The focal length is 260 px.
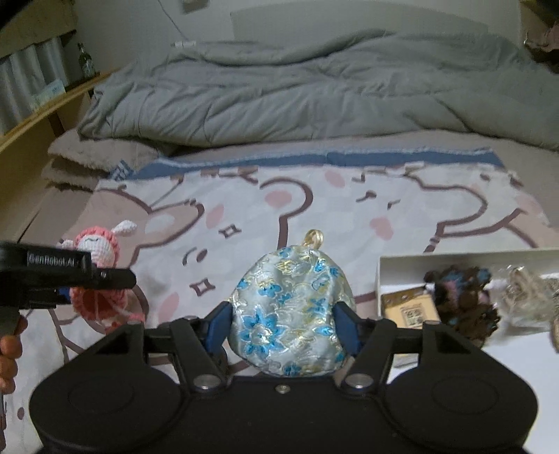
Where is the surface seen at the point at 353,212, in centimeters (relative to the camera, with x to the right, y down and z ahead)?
(10.1, -4.6, 37.4)

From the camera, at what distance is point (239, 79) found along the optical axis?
658 mm

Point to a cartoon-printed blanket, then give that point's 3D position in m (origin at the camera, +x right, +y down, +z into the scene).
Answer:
[349, 217], at (0.093, -0.038, 0.369)

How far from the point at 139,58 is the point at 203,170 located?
2.320 ft

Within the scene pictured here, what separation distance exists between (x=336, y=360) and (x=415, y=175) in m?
0.396

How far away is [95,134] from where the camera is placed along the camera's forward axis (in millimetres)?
539

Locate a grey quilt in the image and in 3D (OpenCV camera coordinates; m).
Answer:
(297, 94), at (0.031, -0.379, 0.585)

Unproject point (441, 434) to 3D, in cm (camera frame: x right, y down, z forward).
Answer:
(3.0, 3.7, 3.3)

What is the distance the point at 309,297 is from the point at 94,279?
143 mm

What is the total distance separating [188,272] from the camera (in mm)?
340

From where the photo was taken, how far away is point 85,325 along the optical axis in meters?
0.292

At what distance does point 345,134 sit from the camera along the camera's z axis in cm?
58.0

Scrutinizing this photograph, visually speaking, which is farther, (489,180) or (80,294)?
(489,180)

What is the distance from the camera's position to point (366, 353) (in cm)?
6.8

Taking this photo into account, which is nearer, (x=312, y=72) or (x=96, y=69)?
(x=312, y=72)

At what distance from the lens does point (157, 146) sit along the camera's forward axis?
0.642m

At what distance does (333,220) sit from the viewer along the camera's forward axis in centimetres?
36.8

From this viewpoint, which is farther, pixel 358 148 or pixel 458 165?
pixel 358 148

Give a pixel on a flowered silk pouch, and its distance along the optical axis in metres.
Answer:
(289, 314), 0.124 metres

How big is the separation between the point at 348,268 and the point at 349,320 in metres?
0.212
